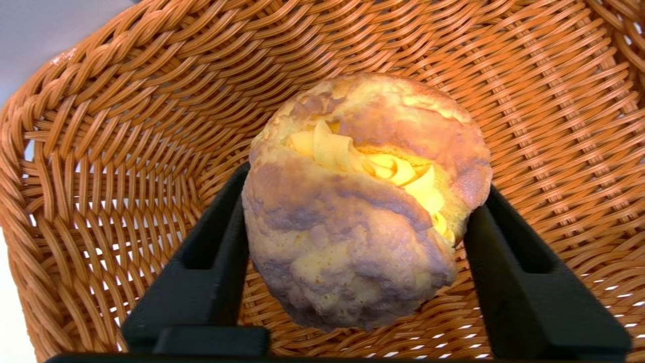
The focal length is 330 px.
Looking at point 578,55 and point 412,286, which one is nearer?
point 412,286

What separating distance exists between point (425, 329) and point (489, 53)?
14.0 centimetres

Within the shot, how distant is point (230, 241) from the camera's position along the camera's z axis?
0.280ft

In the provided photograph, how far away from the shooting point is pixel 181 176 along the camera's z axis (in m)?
0.184

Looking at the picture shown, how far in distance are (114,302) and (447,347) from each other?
151mm

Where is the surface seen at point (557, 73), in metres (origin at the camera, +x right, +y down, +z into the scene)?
(0.111, -0.052, 0.154)

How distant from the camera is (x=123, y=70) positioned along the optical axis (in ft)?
0.422

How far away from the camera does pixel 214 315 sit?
0.067 m

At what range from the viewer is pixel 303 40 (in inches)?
5.68

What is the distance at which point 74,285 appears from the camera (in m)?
0.130

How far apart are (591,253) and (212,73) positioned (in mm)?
190

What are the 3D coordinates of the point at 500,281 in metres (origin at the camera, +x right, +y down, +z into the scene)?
(0.043, 0.024, 0.081)

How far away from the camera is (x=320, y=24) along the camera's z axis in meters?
0.142

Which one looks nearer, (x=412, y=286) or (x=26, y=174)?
(x=412, y=286)

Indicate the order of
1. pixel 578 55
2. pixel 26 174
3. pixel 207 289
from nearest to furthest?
pixel 207 289, pixel 26 174, pixel 578 55

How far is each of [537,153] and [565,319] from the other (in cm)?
11.3

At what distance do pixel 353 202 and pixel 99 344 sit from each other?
0.125 metres

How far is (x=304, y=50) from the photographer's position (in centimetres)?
14.9

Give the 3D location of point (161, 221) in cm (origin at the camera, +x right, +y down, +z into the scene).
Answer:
(-8.6, 2.0, 17.2)

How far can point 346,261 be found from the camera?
75 millimetres

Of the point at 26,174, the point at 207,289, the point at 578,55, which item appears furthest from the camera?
the point at 578,55

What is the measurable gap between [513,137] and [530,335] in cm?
11.8
